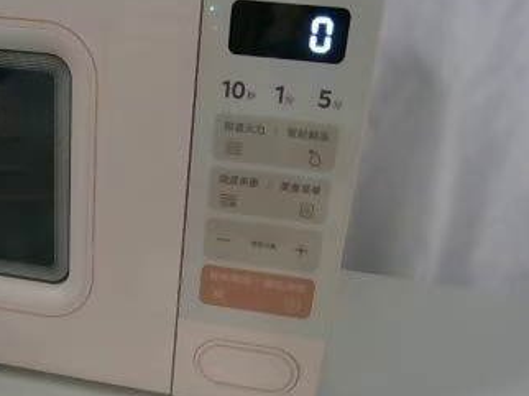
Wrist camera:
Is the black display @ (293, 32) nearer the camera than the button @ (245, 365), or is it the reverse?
black display
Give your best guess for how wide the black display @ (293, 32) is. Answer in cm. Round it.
2
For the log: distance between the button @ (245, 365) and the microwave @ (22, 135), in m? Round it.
0.17
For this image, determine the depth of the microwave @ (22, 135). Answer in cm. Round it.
34
